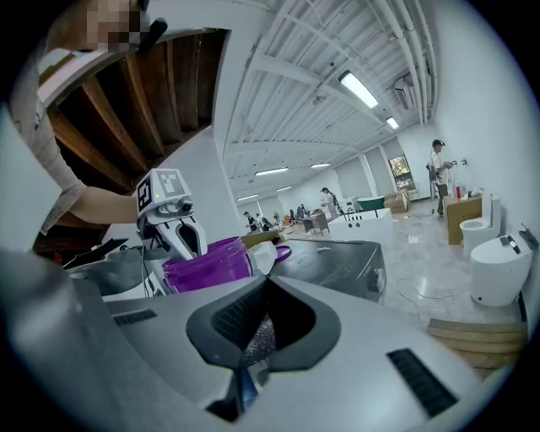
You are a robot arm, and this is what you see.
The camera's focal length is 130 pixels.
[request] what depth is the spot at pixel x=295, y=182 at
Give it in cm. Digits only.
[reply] 482.1
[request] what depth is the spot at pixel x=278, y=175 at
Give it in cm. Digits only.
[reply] 434.7
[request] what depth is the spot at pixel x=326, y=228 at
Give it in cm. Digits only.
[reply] 404.3
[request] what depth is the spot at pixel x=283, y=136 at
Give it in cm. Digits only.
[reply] 263.2
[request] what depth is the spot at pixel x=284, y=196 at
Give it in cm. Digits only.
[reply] 507.0
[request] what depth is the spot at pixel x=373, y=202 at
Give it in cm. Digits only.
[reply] 389.1
